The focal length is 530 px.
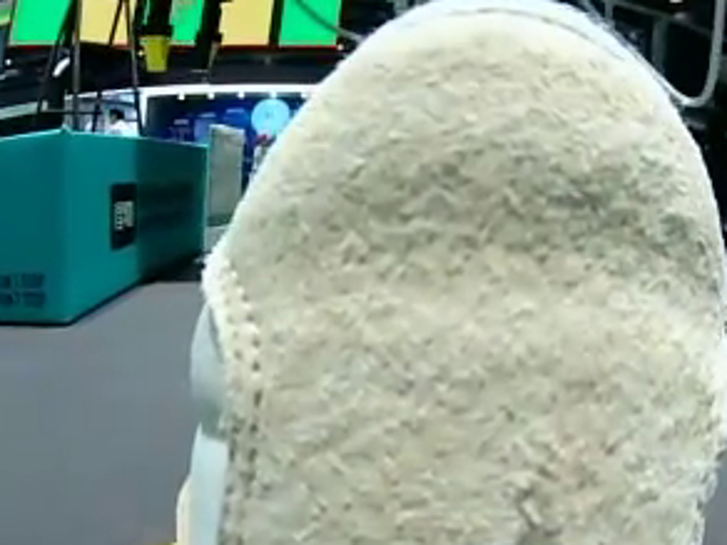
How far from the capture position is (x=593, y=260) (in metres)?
0.05

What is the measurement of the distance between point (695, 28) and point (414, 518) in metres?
2.93

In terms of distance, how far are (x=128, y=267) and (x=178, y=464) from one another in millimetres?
315

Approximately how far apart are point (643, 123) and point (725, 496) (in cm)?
18.7

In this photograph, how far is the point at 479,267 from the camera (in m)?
0.05

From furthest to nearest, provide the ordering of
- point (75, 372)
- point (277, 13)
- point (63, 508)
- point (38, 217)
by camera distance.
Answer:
point (277, 13)
point (38, 217)
point (75, 372)
point (63, 508)

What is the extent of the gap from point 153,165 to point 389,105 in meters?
0.50

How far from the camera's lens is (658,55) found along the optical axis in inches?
84.48

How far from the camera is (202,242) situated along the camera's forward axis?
70.3 cm

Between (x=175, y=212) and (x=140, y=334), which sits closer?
(x=140, y=334)

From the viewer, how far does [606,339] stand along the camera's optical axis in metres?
0.05

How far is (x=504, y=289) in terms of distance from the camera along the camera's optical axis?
0.05m

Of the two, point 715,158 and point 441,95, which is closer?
point 441,95

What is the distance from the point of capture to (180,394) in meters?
0.24

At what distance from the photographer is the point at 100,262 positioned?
1.308 feet

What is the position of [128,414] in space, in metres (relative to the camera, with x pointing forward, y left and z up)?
(0.220, 0.110, -0.060)

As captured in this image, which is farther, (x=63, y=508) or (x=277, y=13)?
(x=277, y=13)

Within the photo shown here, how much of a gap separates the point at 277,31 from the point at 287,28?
4.26 inches

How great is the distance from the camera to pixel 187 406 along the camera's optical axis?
232 millimetres

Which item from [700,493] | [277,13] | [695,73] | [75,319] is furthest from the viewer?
[277,13]

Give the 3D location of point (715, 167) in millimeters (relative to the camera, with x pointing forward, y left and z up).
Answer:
(2235, -1759, 612)

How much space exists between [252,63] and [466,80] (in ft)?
19.25

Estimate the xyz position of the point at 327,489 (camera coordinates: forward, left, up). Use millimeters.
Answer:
(48, 4, -21)
